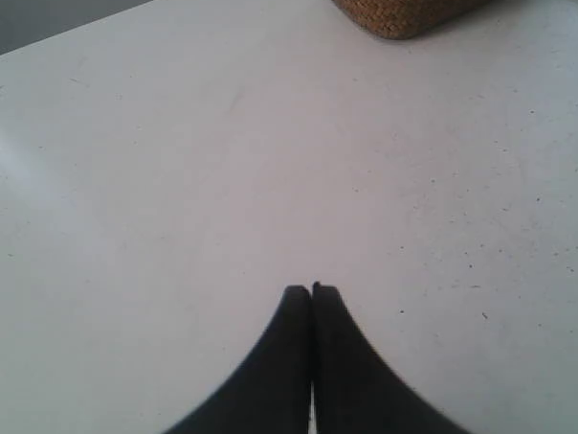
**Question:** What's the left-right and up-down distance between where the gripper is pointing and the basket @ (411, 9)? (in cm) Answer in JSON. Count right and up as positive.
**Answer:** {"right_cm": 8.7, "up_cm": 7.7}

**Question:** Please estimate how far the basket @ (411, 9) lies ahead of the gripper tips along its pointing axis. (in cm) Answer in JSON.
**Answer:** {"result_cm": 32.3}

